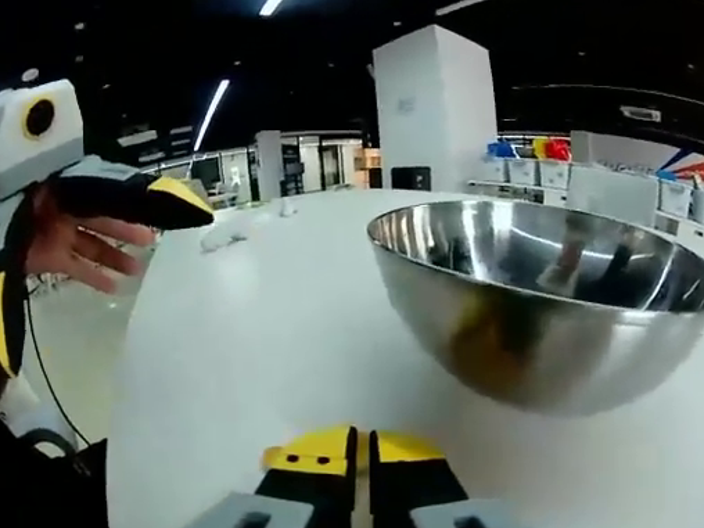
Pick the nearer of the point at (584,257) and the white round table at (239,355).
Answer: The point at (584,257), by the look of it.
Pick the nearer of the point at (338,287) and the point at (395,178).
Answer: The point at (338,287), by the look of it.
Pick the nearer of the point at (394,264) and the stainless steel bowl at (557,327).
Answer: The stainless steel bowl at (557,327), by the look of it.
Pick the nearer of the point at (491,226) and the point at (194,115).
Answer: The point at (491,226), by the look of it.
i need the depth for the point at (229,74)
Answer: Its depth is about 3.33 metres.
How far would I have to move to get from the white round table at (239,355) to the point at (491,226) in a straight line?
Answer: It's about 0.21 metres.
